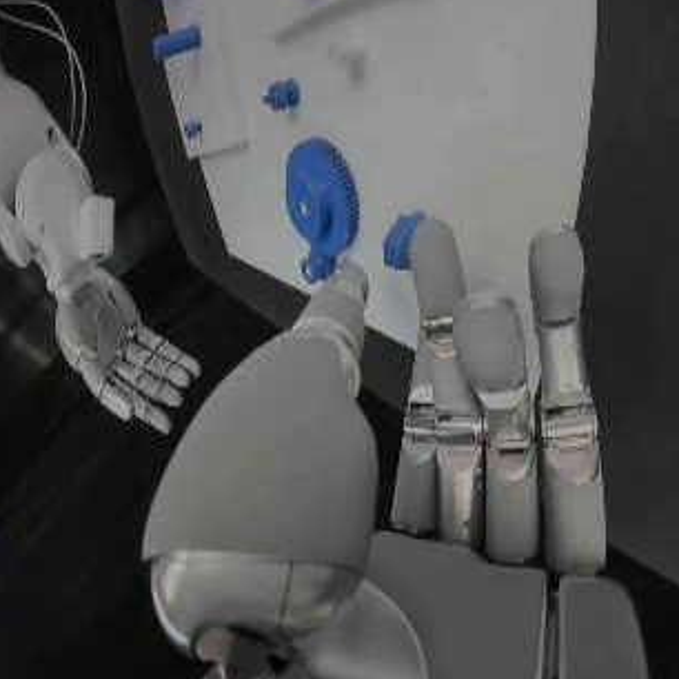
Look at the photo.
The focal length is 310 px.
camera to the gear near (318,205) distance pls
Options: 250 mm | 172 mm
172 mm
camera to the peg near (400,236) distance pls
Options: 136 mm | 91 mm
136 mm
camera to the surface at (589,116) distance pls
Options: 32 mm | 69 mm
69 mm
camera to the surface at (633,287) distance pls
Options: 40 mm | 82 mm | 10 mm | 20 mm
82 mm
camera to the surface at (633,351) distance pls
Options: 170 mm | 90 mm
90 mm
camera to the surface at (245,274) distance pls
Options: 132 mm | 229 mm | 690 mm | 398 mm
398 mm
